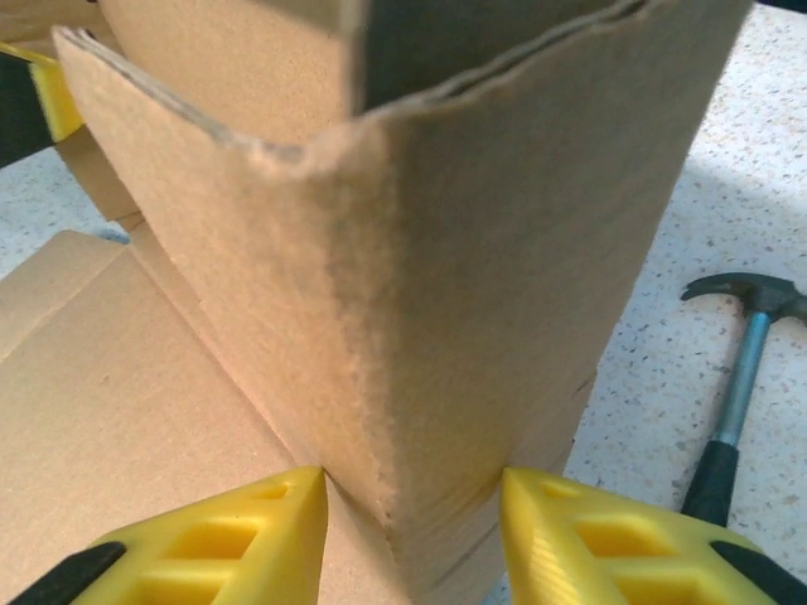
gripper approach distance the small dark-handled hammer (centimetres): 14
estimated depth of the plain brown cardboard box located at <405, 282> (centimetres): 5
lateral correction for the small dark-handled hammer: right
